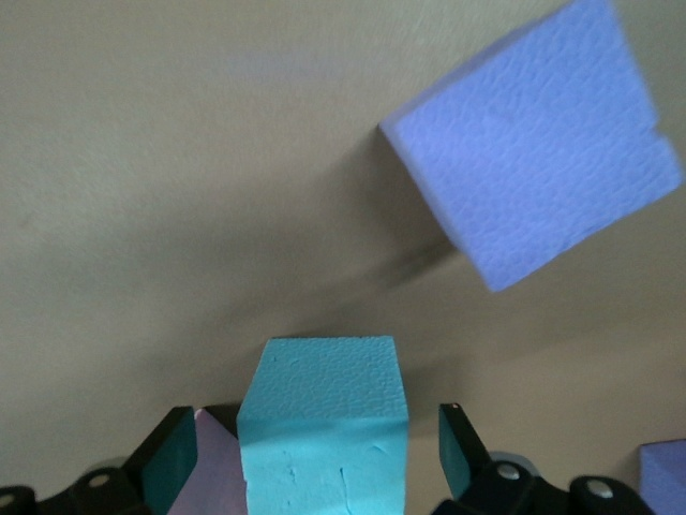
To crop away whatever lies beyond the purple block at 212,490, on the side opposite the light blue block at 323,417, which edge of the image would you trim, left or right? Left.
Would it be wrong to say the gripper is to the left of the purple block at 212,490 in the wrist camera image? Yes.
